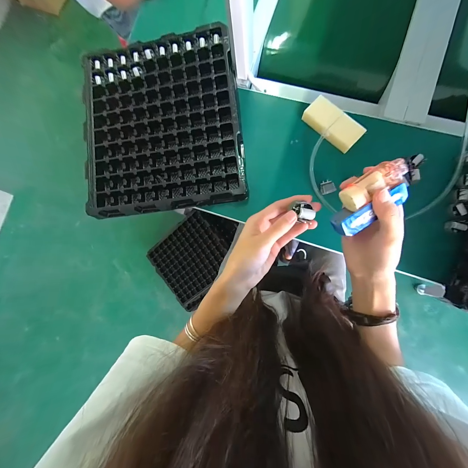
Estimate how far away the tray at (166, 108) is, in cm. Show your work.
Endpoints: (166, 34), (166, 210)
Actual size ≈ 40.8 cm
Apparent size = 210 − 34 = 176 px
Focal length ≈ 200 px
Depth = focal length × actual size / apparent size = 200 × 40.8 / 176 = 46.4 cm
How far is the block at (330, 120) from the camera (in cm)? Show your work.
Endpoints: (309, 104), (356, 142)
Actual size ≈ 12.5 cm
Apparent size = √((356 − 309)² + (142 − 104)²) = 60 px
Depth = focal length × actual size / apparent size = 200 × 12.5 / 60 = 41.7 cm
